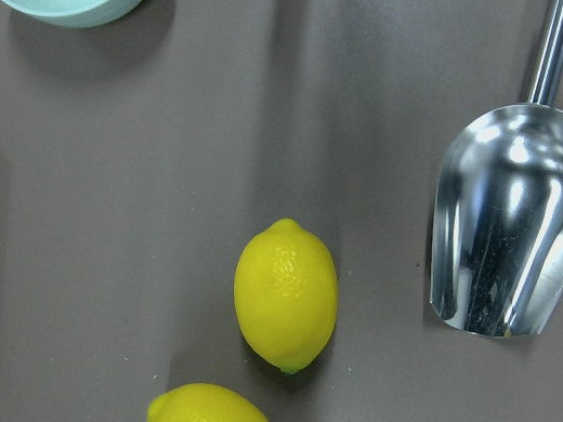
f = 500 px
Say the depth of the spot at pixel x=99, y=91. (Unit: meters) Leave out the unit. 0.384
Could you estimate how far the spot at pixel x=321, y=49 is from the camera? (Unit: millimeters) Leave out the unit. 367
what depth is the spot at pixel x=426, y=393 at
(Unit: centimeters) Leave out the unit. 32.9
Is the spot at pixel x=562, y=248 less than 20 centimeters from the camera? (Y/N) N
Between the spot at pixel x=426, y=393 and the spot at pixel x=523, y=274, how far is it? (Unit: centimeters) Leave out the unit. 10.0
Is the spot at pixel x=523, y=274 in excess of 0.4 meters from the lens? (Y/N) N
